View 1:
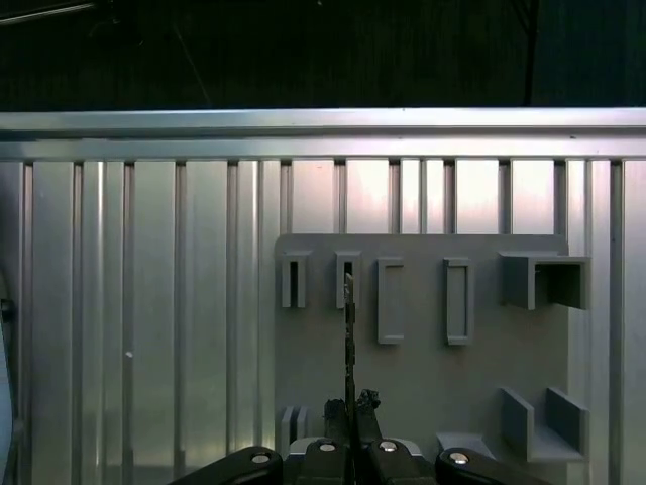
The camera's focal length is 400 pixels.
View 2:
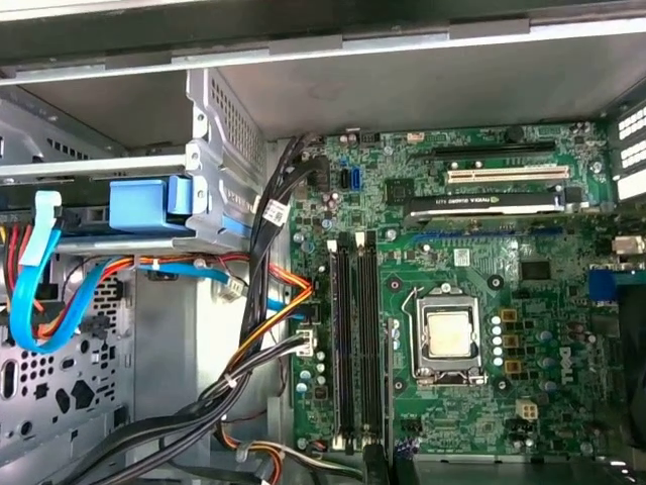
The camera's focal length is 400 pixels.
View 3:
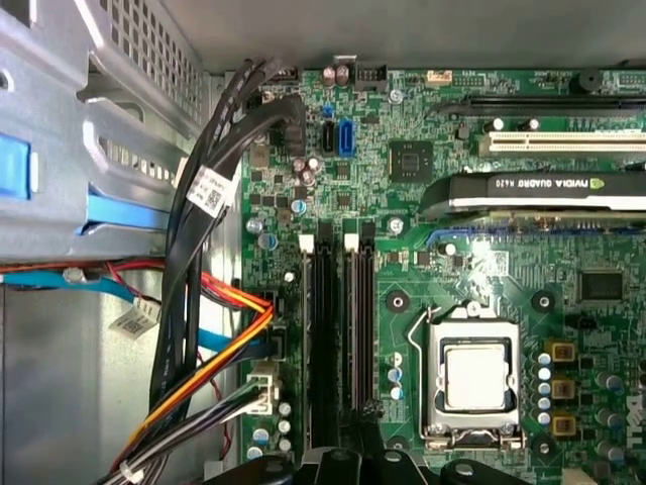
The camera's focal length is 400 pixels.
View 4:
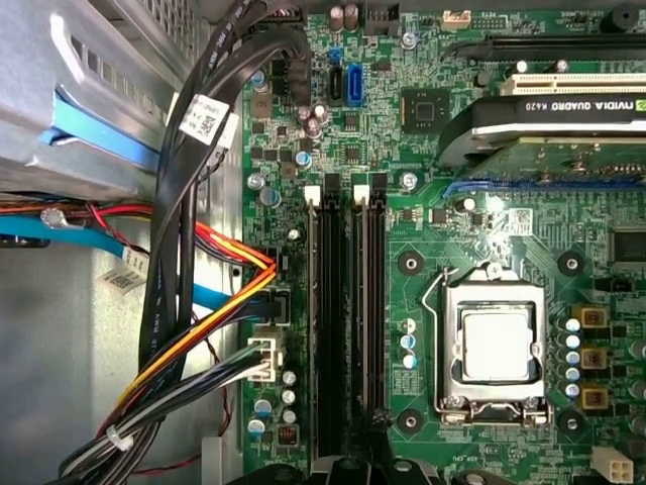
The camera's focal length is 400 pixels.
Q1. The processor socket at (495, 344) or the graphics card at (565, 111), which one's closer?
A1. The graphics card is the nearer one.

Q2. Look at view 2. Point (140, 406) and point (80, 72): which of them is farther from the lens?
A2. Point (140, 406) is the more distant one.

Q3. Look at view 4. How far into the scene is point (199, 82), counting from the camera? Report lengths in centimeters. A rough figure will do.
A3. Point (199, 82) sits about 13 centimetres away.

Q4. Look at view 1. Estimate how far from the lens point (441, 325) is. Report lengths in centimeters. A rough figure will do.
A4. Maybe 28 centimetres.

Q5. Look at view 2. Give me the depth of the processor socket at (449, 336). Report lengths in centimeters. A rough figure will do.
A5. It's about 30 centimetres away.

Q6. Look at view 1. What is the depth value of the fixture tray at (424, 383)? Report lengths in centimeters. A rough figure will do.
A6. Roughly 28 centimetres.

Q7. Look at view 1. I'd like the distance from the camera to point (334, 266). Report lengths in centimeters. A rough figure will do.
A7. The camera is 28 centimetres from point (334, 266).

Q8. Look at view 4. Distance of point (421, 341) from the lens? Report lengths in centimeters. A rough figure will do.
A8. 19 centimetres from the camera.

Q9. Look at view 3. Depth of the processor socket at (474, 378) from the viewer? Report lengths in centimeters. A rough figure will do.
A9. Close to 20 centimetres.

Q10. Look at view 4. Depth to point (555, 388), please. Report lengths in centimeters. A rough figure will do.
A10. That's 19 centimetres.

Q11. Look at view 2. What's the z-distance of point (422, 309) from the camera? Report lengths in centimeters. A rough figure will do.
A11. Point (422, 309) sits about 30 centimetres away.

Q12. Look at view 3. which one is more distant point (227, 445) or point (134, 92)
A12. Point (227, 445) is the farther one.

